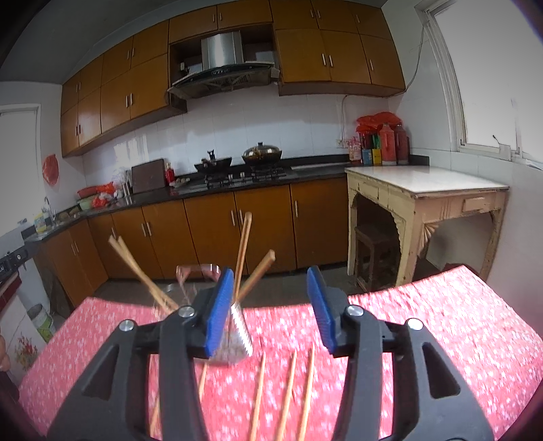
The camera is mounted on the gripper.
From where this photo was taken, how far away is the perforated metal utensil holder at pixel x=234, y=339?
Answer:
29 cm
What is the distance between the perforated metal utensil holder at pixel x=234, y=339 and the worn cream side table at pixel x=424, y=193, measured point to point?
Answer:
69 cm
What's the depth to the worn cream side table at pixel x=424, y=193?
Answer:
55 cm
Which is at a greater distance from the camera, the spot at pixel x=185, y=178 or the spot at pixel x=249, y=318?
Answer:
the spot at pixel x=185, y=178
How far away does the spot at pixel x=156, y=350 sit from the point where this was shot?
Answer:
6 cm
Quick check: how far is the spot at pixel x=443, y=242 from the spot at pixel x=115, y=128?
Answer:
292 cm
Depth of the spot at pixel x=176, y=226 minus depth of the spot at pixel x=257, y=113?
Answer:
-27 cm
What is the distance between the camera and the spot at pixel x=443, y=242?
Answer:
122 cm
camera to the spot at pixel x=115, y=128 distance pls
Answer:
135 cm
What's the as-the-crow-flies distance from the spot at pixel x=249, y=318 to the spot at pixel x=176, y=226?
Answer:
122 cm
